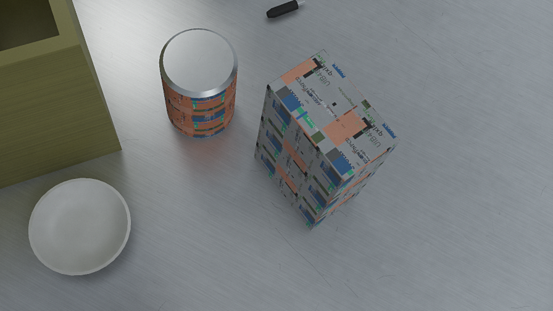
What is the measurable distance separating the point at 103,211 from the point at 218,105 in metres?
0.162

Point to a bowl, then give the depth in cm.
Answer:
[79,226], 61.1 cm

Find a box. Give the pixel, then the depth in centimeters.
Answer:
[320,139], 48.4 centimeters

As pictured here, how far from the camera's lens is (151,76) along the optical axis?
680mm

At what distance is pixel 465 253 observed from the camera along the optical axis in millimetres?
646

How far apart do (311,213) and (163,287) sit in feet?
0.539

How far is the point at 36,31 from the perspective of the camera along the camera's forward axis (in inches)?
26.84

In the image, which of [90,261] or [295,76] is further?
[90,261]

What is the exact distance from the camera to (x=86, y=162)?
63.9 centimetres

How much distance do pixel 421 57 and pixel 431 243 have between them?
22.4 centimetres

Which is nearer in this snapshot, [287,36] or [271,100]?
[271,100]

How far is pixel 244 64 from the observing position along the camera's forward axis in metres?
0.697

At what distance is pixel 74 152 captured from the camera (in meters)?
0.607

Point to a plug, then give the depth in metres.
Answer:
(284, 8), 0.715 metres

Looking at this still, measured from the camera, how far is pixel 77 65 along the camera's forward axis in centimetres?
46.6

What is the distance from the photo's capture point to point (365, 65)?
71.2cm

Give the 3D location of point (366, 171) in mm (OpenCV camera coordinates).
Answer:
(77, 13, 516)

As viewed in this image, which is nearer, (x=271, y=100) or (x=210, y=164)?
(x=271, y=100)

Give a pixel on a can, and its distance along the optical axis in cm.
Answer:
(199, 81), 56.2 cm

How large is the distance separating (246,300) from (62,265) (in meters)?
0.182

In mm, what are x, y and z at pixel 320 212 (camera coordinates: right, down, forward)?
(42, 54, 571)
